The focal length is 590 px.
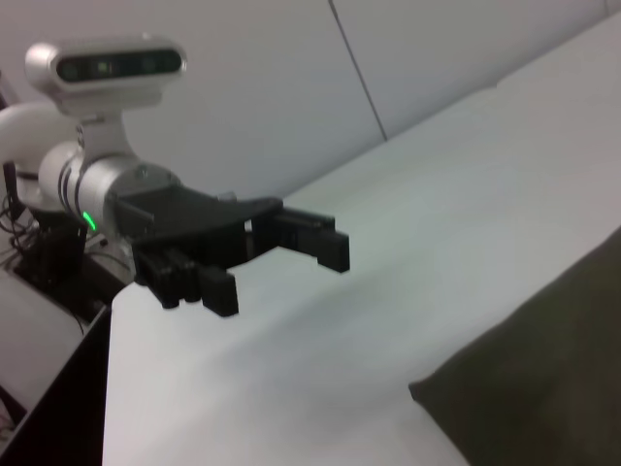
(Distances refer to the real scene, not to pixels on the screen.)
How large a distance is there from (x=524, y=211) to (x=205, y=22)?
0.467 meters

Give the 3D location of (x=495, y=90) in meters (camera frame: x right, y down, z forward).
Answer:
(0.245, -0.199, 0.809)

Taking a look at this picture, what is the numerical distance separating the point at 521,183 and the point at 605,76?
23.4 cm

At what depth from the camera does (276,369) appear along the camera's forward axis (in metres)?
0.465

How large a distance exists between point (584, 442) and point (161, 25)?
0.654 meters

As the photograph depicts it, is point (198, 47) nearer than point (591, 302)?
No

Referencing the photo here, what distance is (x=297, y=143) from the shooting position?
830 mm

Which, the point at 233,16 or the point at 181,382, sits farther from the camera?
the point at 233,16

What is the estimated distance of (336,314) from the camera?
49.8cm

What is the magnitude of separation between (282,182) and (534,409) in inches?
22.57

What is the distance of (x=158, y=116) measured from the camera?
76.6 cm

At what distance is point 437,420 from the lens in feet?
1.127

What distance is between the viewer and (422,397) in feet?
1.197

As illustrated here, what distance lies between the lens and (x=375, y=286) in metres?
0.508

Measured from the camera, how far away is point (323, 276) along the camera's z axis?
1.861 feet

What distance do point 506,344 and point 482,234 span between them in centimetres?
15.3

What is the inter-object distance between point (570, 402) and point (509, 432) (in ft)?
0.117

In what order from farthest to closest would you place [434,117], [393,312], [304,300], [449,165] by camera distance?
[434,117] > [449,165] > [304,300] > [393,312]

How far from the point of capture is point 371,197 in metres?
0.682

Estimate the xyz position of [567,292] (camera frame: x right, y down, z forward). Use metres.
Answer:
(0.163, 0.037, 0.385)

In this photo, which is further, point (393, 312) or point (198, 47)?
point (198, 47)

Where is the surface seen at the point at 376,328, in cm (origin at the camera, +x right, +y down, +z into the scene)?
(4.7, 7.1, 45.3)

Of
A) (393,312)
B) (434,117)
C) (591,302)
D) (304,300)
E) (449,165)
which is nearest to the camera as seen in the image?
(591,302)
